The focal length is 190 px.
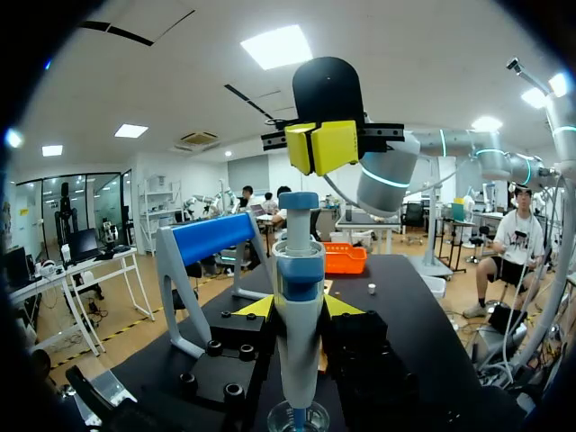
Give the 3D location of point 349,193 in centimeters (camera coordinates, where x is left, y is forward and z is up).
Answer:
(-149.7, 529.2, 92.7)

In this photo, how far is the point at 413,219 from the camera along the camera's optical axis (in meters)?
3.569

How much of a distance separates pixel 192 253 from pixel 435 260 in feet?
9.875

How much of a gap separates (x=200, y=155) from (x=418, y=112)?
17.748ft

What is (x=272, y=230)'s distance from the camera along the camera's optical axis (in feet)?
9.617

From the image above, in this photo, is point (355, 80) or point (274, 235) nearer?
point (355, 80)

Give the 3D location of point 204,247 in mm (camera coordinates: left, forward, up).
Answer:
(175, 331, -41)

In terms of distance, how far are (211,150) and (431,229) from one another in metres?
5.152

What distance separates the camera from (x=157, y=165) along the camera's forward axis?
3.728 m

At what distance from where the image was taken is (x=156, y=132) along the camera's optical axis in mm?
2634

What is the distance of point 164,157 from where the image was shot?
3.887 meters

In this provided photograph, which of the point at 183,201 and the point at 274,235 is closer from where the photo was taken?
the point at 274,235

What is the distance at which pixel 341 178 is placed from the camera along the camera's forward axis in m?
5.282

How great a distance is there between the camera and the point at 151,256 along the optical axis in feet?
11.117

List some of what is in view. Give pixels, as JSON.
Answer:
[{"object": "pipette", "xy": [299, 297]}]

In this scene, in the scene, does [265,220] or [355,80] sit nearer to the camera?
[355,80]

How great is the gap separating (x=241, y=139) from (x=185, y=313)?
13.250 ft

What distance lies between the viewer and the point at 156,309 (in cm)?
153.6
